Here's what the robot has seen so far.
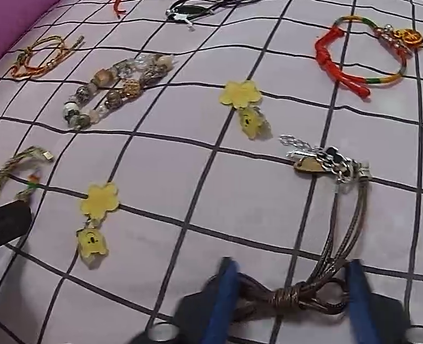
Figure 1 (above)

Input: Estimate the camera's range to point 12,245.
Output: 0.154 m.
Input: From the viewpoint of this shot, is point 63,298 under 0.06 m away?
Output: Nope.
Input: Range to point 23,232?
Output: 0.157 m.
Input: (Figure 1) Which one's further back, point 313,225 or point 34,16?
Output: Point 34,16.
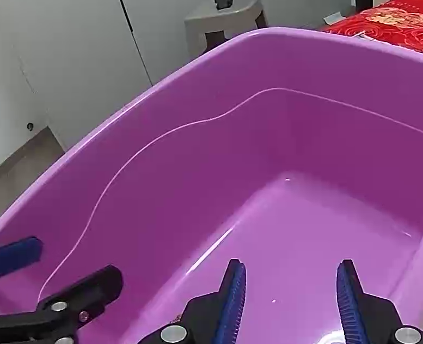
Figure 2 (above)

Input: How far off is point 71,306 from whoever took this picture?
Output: 0.131 m.
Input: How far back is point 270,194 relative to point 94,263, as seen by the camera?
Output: 0.116 m.
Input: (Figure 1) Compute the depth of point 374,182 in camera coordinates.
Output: 0.130 m.
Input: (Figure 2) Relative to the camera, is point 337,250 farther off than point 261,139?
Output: Nope.
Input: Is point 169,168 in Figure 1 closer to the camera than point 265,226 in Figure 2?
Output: Yep.
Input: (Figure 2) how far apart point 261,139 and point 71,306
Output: 0.286 m.
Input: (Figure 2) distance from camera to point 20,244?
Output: 0.199 m.
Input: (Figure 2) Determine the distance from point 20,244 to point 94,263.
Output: 0.096 m.
